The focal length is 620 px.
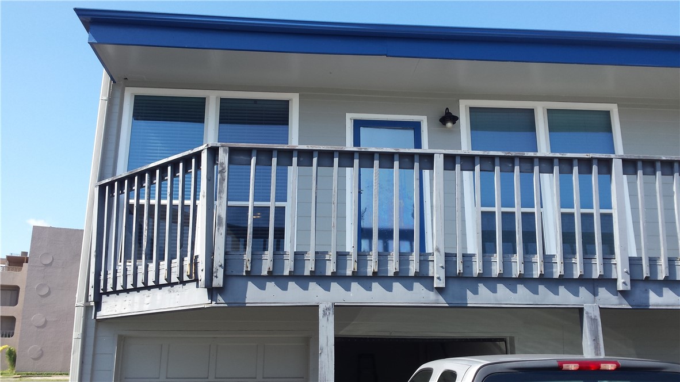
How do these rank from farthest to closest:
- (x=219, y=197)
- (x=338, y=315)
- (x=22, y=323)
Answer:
(x=22, y=323), (x=338, y=315), (x=219, y=197)

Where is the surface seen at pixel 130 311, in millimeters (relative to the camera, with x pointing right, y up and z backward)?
(-1955, -1124, -5746)

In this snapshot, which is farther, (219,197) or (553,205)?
(553,205)

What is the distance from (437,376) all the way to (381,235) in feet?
11.3

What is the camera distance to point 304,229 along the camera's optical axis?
23.2ft

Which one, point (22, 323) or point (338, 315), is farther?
point (22, 323)

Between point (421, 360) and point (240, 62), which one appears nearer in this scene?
point (240, 62)

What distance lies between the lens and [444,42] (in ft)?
23.0

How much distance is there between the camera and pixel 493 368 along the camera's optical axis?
2.86 m

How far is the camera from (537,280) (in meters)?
5.25

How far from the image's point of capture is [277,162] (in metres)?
5.17

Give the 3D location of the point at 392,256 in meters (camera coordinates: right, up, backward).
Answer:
(0.43, -0.55, -5.13)

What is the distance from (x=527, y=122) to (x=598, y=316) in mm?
3333

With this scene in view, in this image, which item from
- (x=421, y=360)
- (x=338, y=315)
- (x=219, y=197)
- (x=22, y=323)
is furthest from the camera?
(x=22, y=323)

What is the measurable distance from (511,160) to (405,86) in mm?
2645

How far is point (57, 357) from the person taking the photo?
9.88 m

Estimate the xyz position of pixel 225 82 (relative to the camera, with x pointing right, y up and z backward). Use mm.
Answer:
(-1423, 1344, -7641)

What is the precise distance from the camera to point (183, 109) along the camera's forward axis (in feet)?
24.9

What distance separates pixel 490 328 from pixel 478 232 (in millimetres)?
2023

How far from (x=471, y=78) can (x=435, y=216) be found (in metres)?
2.95

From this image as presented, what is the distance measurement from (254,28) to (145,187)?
2.30 metres

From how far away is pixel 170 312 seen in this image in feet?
19.2

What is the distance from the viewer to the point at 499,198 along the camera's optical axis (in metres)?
5.27
